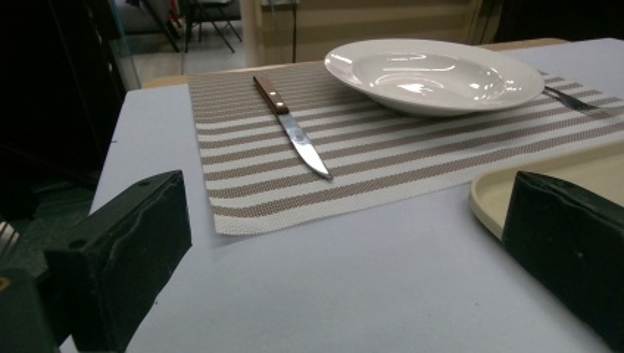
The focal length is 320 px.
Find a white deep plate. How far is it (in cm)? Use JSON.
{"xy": [434, 75], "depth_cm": 38.2}
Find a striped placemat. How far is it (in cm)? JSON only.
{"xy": [250, 155], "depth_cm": 25.2}
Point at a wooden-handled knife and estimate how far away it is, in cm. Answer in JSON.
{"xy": [292, 125], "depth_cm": 28.6}
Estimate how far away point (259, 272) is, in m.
0.165
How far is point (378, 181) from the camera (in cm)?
22.6
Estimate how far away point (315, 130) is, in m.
0.287
